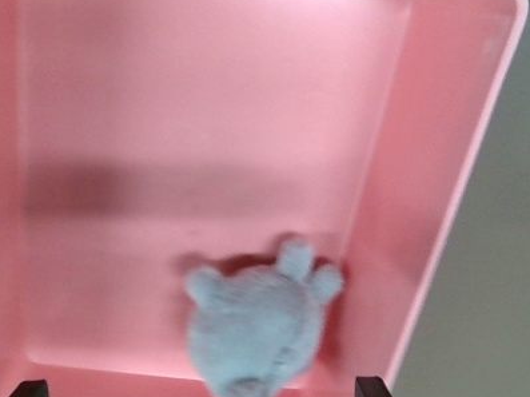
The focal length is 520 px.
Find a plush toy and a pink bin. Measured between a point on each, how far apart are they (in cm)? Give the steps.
Plush toy: at (255, 330), depth ≈ 30.4 cm
Pink bin: at (146, 92), depth ≈ 30.4 cm
Difference in the image plane ≈ 15.4 cm
Depth difference = 30.4 - 30.4 = 0.0 cm
Total distance = √(difference in the image plane² + depth difference²) = √(15.4² + 0.0²) = 15.4 cm
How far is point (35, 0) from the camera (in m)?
0.28
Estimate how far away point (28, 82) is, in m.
0.30
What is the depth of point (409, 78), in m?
0.29
